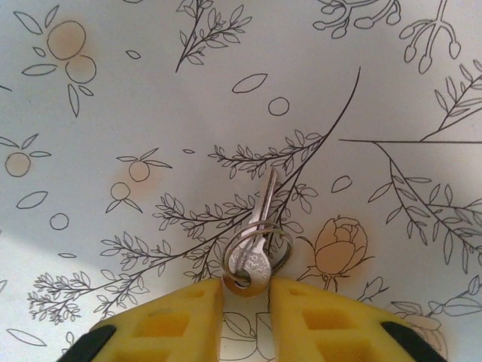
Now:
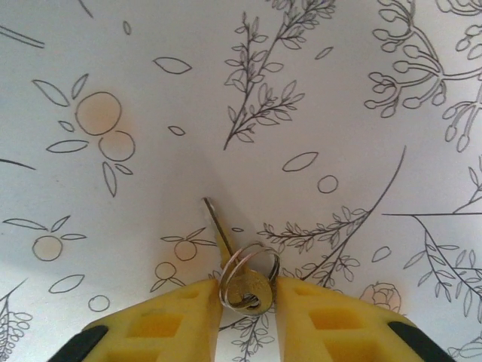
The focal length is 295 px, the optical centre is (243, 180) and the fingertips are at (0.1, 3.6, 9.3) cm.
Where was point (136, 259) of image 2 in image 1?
[93, 178]
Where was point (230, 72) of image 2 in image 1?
[182, 0]
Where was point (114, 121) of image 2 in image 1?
[79, 46]
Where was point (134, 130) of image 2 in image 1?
[96, 54]
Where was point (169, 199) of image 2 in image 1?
[125, 120]
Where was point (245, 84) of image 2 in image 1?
[196, 10]
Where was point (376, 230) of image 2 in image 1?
[333, 157]
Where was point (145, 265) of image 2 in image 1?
[102, 185]
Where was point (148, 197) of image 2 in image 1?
[106, 117]
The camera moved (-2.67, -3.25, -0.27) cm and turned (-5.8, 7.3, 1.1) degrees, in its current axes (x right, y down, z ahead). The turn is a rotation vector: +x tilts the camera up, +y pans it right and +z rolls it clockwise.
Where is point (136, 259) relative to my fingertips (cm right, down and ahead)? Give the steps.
Match in image 1: (93, 178)
Lens distortion: small
Without the rotation = (93, 178) rotated by (5.8, -7.3, -1.1) degrees = (41, 150)
Shift in y = 150 - 259 = -109 px
Pixels from centre = 150 - 180 = -30 px
Depth = (focal length · move down - pixels from centre · move ahead) / shift = (295 · (-3.25) - (-30) · (-0.27)) / (-109) = (-958.75 - 8.1) / (-109) = -966.85 / (-109) = 8.9 cm
Right of the camera = (x - centre x) · depth / focal length = (136 - 243) · 8.9 / 295 = -3.2 cm
Down from the camera = (y - centre y) · depth / focal length = (259 - 180) · 8.9 / 295 = 2.4 cm
From the fingertips = (right, down, depth) - fingertips = (-3.2, 2.4, 8.9) - (0.1, 3.6, 9.3) = (-3.3, -1.2, -0.4) cm
Is that point where the fingertips would close? maybe
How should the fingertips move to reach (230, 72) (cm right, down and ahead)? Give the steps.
Match in image 1: (182, 0)
Lens distortion: small
Without the rotation = (182, 0) rotated by (5.8, -7.3, -1.1) degrees = (131, -50)
Shift in y = -50 - 72 = -122 px
Pixels from centre = -50 - 180 = -230 px
Depth = (focal length · move down - pixels from centre · move ahead) / shift = (295 · (-3.25) - (-230) · (-0.27)) / (-122) = (-958.75 - 62.1) / (-122) = -1020.85 / (-122) = 8.4 cm
Right of the camera = (x - centre x) · depth / focal length = (230 - 243) · 8.4 / 295 = -0.4 cm
Down from the camera = (y - centre y) · depth / focal length = (72 - 180) · 8.4 / 295 = -3.1 cm
From the fingertips = (right, down, depth) - fingertips = (-0.4, -3.1, 8.4) - (0.1, 3.6, 9.3) = (-0.5, -6.7, -0.9) cm
Is that point where the fingertips would close? no
